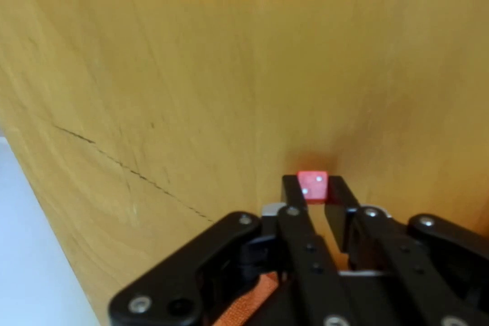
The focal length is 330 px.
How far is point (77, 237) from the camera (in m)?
0.233
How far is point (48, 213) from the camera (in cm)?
22.2
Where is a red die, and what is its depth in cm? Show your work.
Pixel: (313, 186)
Endpoints: (312, 170), (312, 204)
Span in the image = 204 - 170 = 34 px
Real span ≈ 1.7 cm
Distance from the camera = focal length · real span / span in the image = 330 · 1.7 / 34 = 16.5 cm
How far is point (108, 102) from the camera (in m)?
0.168
